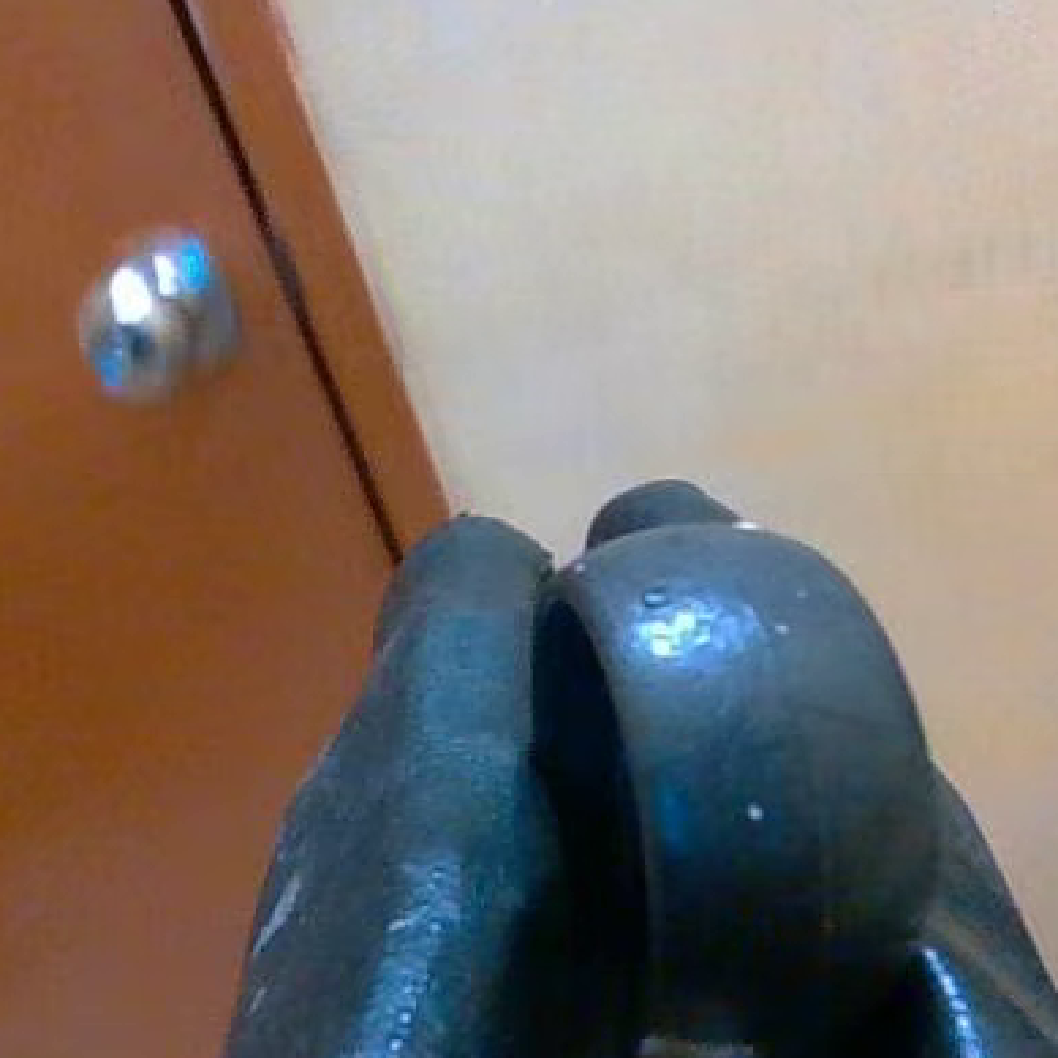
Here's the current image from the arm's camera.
Q1. Is the silver knob seen at (156, 314)'s width bigger than 0.04 meters? Yes or no?
A1. Yes.

Q2. How far off is the silver knob seen at (156, 314) from whoever took this picture?
A2. About 0.557 meters.

